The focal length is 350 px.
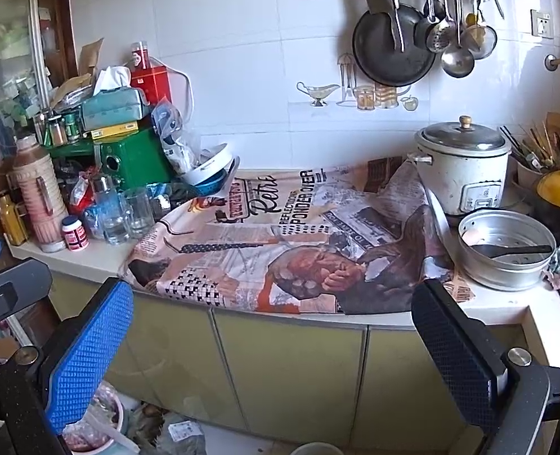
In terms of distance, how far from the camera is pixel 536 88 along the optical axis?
2.589 feet

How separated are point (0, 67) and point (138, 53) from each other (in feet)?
1.78

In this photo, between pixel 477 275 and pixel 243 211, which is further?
pixel 243 211

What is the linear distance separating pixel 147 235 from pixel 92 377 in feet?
2.59

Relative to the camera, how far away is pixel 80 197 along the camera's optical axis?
0.84m

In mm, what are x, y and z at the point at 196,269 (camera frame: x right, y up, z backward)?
(-184, -95, -754)

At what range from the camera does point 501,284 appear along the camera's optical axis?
1.846 feet

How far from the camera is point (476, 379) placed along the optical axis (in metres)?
0.07

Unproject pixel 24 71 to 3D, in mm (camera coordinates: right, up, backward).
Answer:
(-968, 557, -946)

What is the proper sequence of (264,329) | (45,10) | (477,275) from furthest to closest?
1. (45,10)
2. (264,329)
3. (477,275)

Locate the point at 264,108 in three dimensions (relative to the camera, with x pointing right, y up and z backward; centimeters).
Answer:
(-4.9, 37.7, -105.6)

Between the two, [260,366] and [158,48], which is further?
[158,48]

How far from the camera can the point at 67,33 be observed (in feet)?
3.50

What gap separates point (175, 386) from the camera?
3.314 ft

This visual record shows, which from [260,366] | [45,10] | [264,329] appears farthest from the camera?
[45,10]

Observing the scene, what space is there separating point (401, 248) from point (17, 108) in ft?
4.41

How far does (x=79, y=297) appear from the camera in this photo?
0.90 meters

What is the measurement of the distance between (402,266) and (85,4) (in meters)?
1.42

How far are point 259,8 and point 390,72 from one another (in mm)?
440

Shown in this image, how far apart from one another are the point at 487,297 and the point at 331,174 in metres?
0.65

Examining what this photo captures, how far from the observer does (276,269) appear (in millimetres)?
732

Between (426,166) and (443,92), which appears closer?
(426,166)

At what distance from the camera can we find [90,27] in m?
1.04
